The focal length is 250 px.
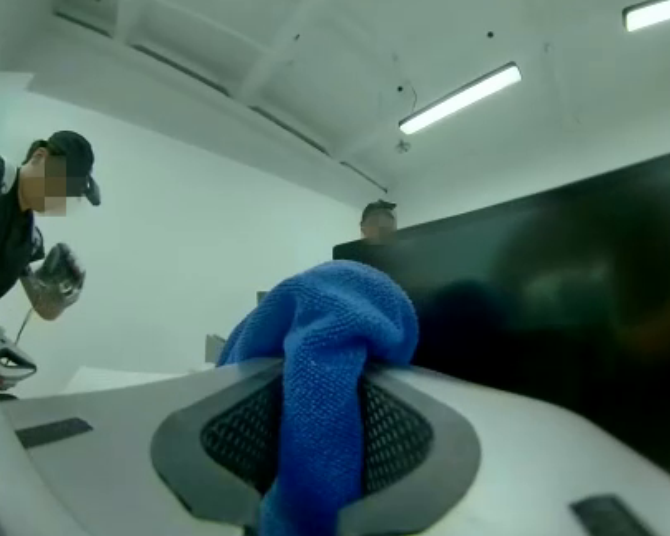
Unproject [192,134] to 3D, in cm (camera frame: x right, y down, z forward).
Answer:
(-140.8, -127.4, 201.5)

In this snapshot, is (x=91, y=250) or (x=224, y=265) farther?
(x=224, y=265)

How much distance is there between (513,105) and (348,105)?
199.3cm

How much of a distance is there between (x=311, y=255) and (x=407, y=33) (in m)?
2.419

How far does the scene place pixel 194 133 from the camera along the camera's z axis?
80.00 inches

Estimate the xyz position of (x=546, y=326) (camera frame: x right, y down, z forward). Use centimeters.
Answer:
(10.0, 3.1, 10.1)

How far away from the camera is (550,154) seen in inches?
90.23

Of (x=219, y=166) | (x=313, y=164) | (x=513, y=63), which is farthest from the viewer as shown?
(x=313, y=164)

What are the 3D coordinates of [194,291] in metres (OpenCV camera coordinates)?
(-1.110, 0.217, 1.841)

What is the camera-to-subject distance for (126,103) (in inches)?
62.43

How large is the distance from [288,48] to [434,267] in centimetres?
275.7

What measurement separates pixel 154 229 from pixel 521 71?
3779 mm

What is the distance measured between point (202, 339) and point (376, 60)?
3.021 meters

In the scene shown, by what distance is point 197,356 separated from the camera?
180.4 centimetres

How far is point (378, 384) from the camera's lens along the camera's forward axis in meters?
0.087

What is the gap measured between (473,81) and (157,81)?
3069 millimetres

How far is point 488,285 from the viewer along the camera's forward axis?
0.118 meters

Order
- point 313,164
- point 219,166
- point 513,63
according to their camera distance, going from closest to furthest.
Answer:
point 513,63 → point 219,166 → point 313,164

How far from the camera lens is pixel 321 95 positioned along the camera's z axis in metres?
2.438

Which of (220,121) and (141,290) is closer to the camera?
(141,290)

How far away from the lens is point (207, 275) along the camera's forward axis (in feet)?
6.316

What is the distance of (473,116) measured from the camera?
2478 millimetres

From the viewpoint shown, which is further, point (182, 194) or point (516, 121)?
point (516, 121)
